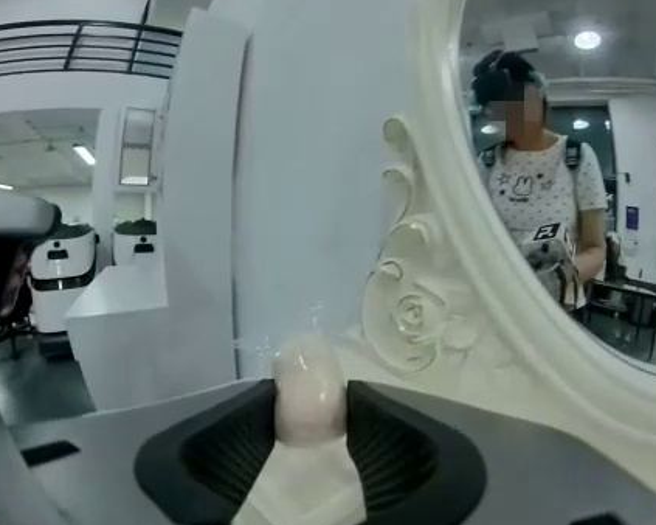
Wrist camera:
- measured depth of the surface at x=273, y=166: 58.2 centimetres
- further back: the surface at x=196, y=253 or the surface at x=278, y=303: the surface at x=196, y=253
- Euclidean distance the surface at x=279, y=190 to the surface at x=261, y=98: 34.7 centimetres
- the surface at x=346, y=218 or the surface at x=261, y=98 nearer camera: the surface at x=346, y=218
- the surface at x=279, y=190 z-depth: 56.5 centimetres
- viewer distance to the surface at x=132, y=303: 68.0 centimetres
